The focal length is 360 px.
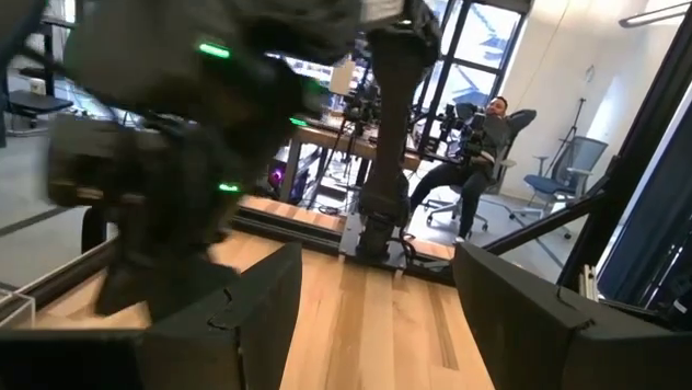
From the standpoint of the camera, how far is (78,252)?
179.2cm

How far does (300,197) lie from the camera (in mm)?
2436

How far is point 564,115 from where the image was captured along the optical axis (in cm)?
360.1

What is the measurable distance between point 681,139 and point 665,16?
5.251ft

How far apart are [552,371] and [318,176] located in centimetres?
281.4

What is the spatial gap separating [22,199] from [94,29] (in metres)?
2.71

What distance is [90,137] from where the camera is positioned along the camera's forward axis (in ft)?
0.62

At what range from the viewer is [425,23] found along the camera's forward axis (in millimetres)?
424

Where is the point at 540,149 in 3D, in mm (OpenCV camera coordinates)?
(2047, -479, 3705)

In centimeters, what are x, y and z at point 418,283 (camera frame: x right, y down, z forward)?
(13.1, 15.8, 63.5)

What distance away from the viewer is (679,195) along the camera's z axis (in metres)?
2.20

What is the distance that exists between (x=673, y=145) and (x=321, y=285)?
292.4cm

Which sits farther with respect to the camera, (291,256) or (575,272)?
(575,272)

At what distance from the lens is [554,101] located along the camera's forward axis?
362.4 centimetres

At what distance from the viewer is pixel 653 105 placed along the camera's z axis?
0.53 m

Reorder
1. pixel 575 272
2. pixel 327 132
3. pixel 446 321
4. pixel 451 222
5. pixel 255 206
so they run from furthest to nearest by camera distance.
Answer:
pixel 451 222 > pixel 327 132 > pixel 255 206 > pixel 575 272 > pixel 446 321

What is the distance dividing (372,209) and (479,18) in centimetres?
412.5

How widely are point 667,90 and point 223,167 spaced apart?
2.107 ft

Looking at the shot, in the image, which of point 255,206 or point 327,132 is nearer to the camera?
point 255,206

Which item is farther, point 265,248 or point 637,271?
point 637,271

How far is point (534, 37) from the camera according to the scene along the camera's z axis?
11.892 ft

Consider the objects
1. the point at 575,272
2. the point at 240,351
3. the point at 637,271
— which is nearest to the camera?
the point at 240,351

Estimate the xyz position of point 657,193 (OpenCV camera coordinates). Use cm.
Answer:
(211.9, -1.1, 237.1)
